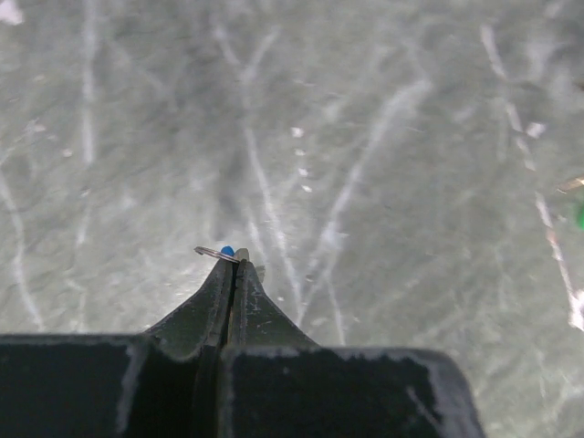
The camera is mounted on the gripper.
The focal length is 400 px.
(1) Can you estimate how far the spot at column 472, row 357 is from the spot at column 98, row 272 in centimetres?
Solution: 24
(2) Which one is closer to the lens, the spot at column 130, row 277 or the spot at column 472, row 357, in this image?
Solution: spot at column 130, row 277
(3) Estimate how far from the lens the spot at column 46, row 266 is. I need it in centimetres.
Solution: 20
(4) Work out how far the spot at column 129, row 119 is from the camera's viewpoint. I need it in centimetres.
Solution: 18
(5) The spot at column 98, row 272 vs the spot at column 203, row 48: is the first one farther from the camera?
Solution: yes
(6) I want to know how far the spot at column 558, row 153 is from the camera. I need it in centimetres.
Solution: 23
